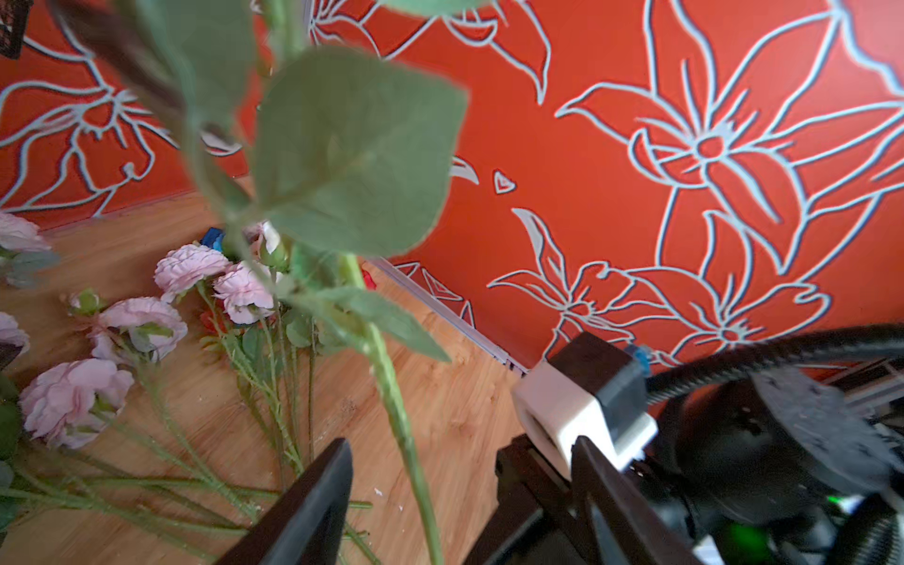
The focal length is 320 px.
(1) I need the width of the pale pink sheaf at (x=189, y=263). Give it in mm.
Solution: 42 mm
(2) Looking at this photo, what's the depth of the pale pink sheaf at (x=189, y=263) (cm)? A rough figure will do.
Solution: 37 cm
